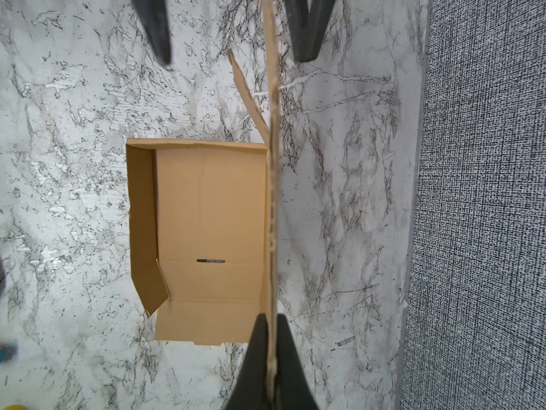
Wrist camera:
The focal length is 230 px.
- How far away does pixel [545, 188] sit from the point where this was shot (inches)? Return JSON.
- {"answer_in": 13.5}
- Distance, pixel [545, 188] to pixel [336, 297] (inches)? Return JSON.
- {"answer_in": 14.2}
- whats closer to the camera pixel [336, 297] or pixel [79, 383]
Return JSON.
- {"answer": "pixel [79, 383]"}
- In three-dimensional space, how far apart are pixel [52, 140] and pixel [79, 383] (inches)? Return JSON.
- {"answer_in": 11.5}
- Compute the norm of the vector from pixel [189, 278] to pixel [163, 190]. I need it in inches. Return JSON.
- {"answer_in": 4.7}
